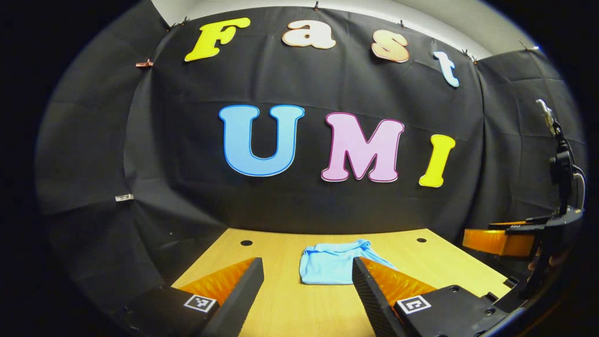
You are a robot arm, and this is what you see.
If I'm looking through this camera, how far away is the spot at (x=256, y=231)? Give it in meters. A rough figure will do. 0.80 m
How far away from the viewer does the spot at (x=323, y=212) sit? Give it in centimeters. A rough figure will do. 76 cm
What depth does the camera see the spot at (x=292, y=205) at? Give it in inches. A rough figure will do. 30 in
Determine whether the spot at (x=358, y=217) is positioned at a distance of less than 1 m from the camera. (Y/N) Y
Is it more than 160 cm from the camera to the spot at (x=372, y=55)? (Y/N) N
